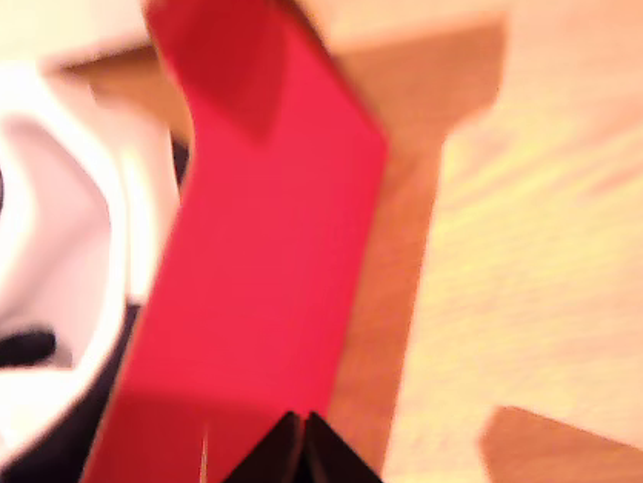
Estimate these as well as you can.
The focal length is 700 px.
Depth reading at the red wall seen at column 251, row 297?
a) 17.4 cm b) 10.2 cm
a
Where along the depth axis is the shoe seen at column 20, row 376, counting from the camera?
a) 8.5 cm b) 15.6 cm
b
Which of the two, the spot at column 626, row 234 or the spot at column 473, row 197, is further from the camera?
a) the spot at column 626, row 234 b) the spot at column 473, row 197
b
